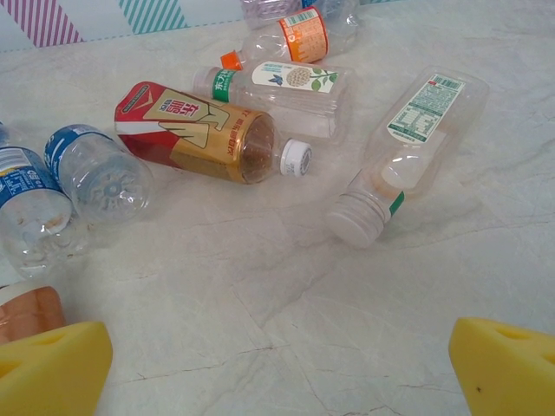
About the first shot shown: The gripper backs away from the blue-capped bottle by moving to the right.
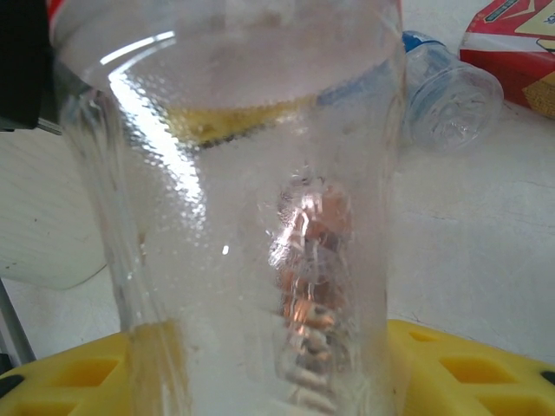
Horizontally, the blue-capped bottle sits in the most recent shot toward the right.
